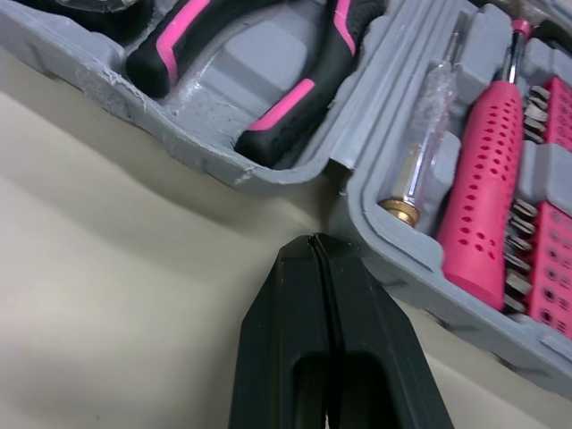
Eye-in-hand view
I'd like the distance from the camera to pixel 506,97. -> 5.3 in
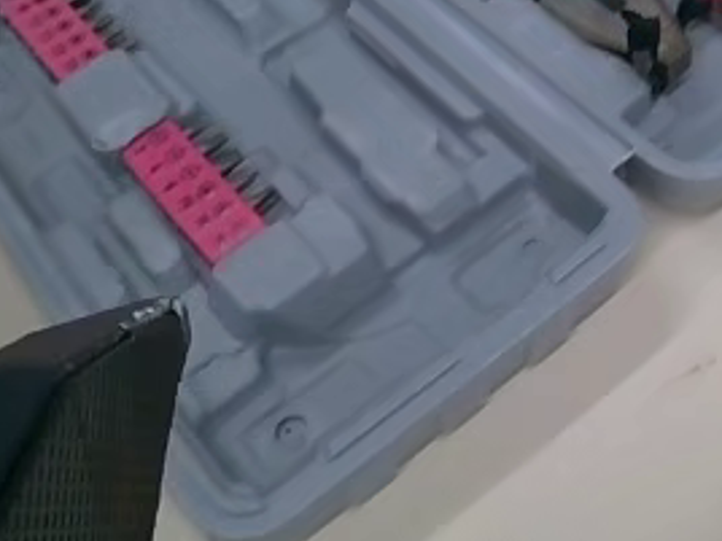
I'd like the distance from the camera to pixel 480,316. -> 9.5 in
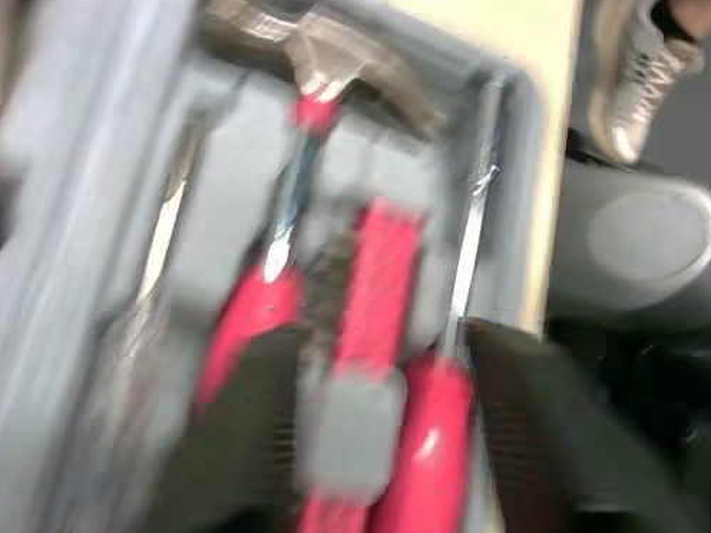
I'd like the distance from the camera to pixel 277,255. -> 5.9 in
